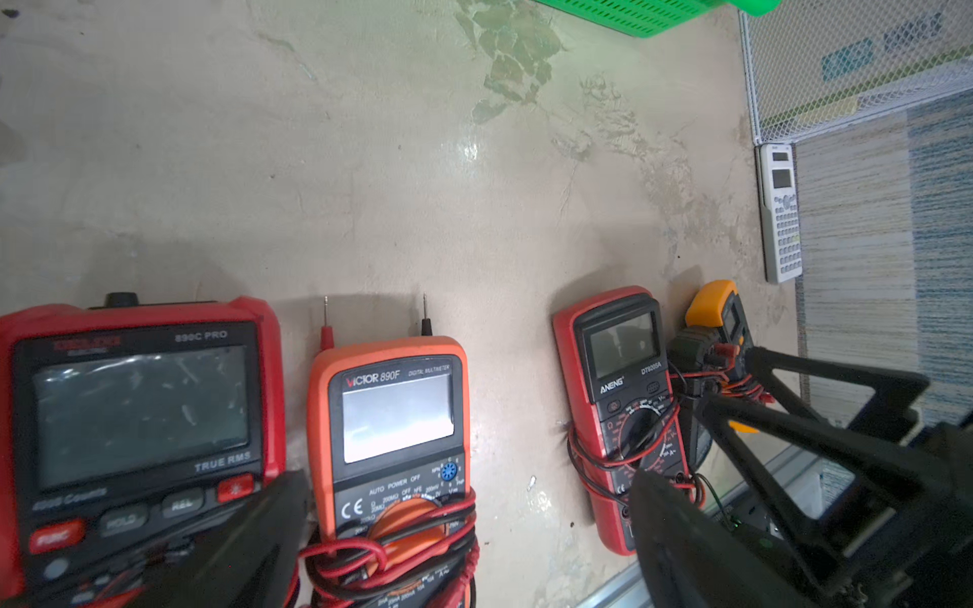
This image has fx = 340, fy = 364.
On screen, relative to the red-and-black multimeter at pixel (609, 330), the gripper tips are lower.
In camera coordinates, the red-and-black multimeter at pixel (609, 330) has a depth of 25.3 centimetres.
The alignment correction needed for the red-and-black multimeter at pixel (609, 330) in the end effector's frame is 10.4 centimetres right and 4.8 centimetres down.
